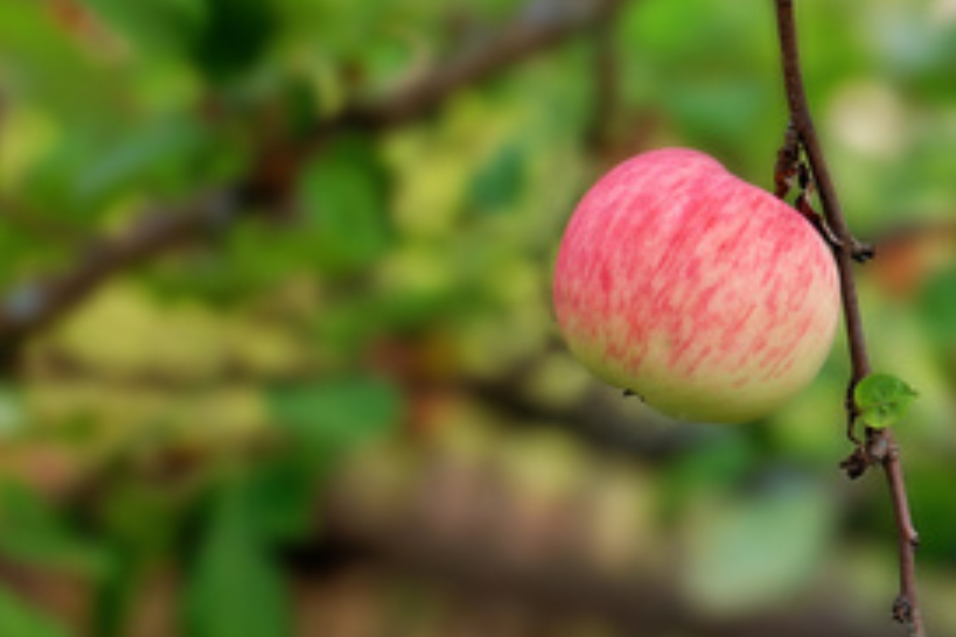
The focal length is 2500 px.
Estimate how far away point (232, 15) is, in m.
0.91
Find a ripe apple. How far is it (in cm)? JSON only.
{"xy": [695, 288], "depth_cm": 56.2}
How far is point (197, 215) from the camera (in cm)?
98.0
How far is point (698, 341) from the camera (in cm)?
55.9
